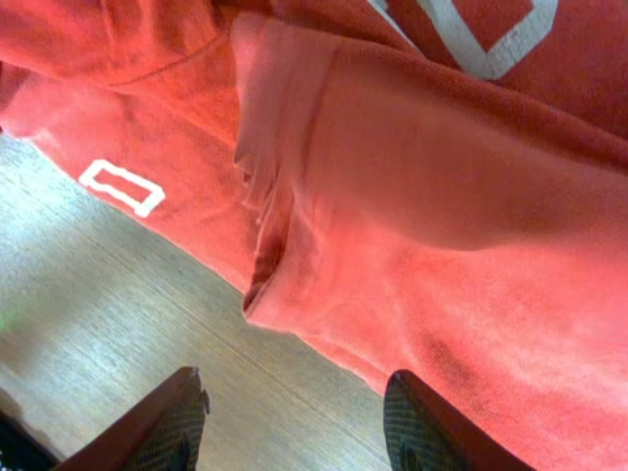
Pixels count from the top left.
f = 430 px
Distance of the point at [126, 100] from the lens? A rough figure will do. -> 0.17 m
Depth estimate for the point at [533, 96], please. A rough figure will do. -> 0.11 m
How far does the point at [101, 25] lie from the point of view of this shot? A rough figure will do. -> 0.14 m
How far is it from the point at [165, 450] over to the point at [612, 87]? A rough figure will do. -> 0.13 m
Report the depth value at the point at [612, 87]. A rough figure will do. -> 0.11 m
Distance of the point at [356, 369] from the lens? A rough figure will do. -> 0.17 m
